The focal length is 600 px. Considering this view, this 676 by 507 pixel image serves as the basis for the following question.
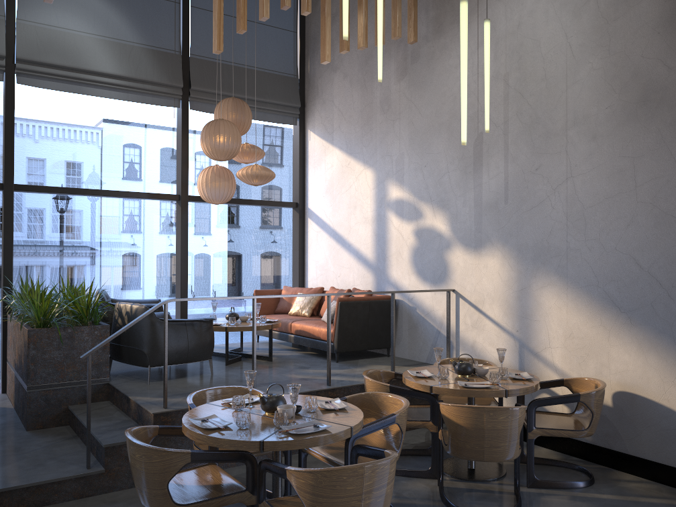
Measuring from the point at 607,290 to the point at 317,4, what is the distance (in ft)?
19.9

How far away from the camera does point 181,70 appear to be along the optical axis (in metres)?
7.95

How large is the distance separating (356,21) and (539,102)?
337 cm

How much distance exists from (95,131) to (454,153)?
20.6m

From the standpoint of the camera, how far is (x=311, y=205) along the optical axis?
8.85m

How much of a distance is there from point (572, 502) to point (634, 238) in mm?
2081

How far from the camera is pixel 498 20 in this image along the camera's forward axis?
5.93m

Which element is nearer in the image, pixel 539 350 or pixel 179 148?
pixel 539 350

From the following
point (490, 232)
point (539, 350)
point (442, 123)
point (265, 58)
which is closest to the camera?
point (539, 350)

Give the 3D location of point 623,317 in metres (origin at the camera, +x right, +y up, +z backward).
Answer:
(2.31, -0.52, -4.82)

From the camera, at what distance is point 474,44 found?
20.3 feet

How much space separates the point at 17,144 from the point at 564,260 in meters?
22.2

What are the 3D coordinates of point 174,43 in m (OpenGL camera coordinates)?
(-2.18, 2.79, -7.93)

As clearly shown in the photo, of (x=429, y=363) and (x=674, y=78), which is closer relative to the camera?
(x=674, y=78)

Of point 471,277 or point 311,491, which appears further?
point 471,277

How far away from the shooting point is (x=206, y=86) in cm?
810

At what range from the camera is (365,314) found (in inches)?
270

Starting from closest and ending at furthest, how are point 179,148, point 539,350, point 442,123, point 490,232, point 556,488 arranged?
point 556,488
point 539,350
point 490,232
point 442,123
point 179,148

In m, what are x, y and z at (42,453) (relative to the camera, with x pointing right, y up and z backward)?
(-2.31, -1.57, -4.67)

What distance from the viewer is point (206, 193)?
710 centimetres

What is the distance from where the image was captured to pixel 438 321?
6.60 meters

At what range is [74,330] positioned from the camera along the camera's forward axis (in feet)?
17.8

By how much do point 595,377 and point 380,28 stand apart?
3.48 meters
